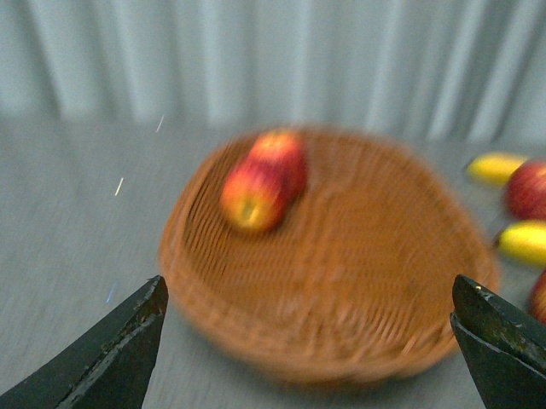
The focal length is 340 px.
Operator: Which is closest to the pincers, the apple basket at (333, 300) or the small banana at (522, 240)?
Robot: the apple basket
